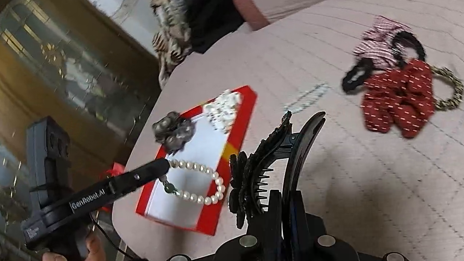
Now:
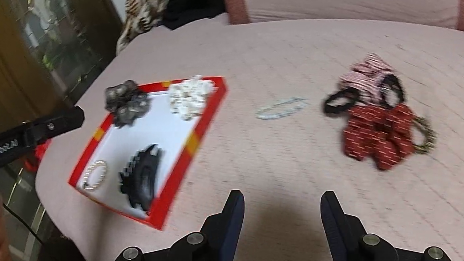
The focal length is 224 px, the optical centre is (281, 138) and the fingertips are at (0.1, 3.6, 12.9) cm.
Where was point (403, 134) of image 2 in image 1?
[420, 93]
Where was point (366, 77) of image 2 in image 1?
[377, 42]
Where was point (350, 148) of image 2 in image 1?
[370, 122]
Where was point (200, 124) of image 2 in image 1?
[233, 134]
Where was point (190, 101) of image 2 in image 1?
[222, 116]
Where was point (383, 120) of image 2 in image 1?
[399, 83]
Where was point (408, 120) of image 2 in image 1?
[425, 75]
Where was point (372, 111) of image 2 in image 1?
[387, 76]
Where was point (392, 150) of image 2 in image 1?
[413, 113]
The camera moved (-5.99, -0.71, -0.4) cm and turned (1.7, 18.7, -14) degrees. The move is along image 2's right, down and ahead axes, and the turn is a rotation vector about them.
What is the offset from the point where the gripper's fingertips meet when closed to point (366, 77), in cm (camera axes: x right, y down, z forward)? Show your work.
Same point in image 1: (377, 42)
Lens distortion: too large to triangulate
Depth by eye ≈ 30.6 cm
Right of the camera ≈ 12.6 cm
Down from the camera ≈ -9.0 cm
Offset = (right, down, depth) − fingertips = (12.6, -9.0, 30.6) − (0.1, 3.6, 12.9) = (12.5, -12.6, 17.7) cm
Would the fingertips close on that exact spot? no
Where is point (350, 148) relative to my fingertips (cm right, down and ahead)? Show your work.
Same point in image 1: (370, 122)
Lens distortion: small
Corrected for the turn = (370, 122) rotated by (-1.7, -18.7, 14) degrees = (294, 141)
Parallax in x = 294 − 350 = -56 px
Pixels from centre = 294 − 281 = 13 px
Depth = (focal length × move right − pixels from centre × move ahead) / parallax = (224 × (-5.99) − 13 × (-0.4)) / (-56) = (-1341.76 − (-5.2)) / (-56) = -1336.56 / (-56) = 23.9 cm
Right of the camera ≈ 7.6 cm
Down from the camera ≈ 1.1 cm
Offset = (right, down, depth) − fingertips = (7.6, 1.1, 23.9) − (0.1, 3.6, 12.9) = (7.5, -2.5, 11.0) cm
Would the fingertips close on that exact spot? no
